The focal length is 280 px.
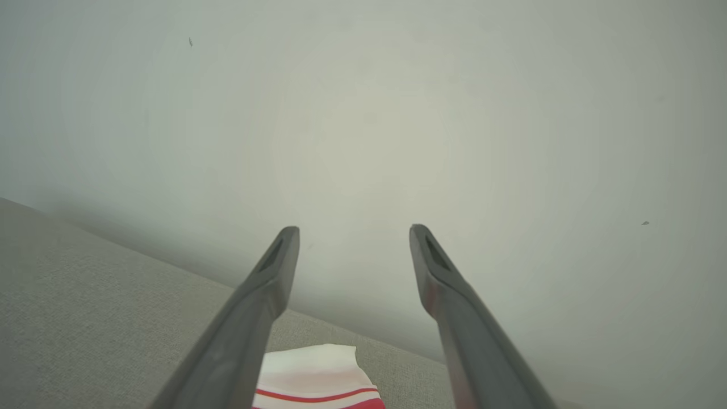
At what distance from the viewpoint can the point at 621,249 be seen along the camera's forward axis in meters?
0.333

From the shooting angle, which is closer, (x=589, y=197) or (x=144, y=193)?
(x=589, y=197)

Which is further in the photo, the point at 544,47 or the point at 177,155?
the point at 177,155

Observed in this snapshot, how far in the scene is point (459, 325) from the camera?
0.245 feet

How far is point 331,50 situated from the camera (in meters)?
0.305

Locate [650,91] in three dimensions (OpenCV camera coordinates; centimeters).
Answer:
(28.0, -13.0, 25.7)

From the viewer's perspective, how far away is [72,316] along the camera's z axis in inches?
10.50

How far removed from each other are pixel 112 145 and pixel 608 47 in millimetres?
671

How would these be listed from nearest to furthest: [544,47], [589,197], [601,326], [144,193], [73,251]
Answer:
[544,47] → [589,197] → [73,251] → [601,326] → [144,193]

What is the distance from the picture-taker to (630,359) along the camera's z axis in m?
0.402

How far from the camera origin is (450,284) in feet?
0.282

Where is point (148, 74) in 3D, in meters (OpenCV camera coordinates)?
(-0.296, -0.206, 0.367)

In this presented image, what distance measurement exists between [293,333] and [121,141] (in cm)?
42.0

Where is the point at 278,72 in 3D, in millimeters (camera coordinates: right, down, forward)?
(-103, -182, 328)

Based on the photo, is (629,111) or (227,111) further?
(227,111)

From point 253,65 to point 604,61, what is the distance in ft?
1.228

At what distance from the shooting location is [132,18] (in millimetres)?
337

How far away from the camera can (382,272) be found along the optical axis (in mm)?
433

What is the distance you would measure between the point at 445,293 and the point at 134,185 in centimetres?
57.6

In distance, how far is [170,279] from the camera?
338 mm

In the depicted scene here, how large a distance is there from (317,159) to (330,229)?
107mm

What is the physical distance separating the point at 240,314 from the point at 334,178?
1.038 feet

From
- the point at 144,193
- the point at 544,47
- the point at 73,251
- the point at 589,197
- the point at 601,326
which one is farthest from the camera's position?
the point at 144,193
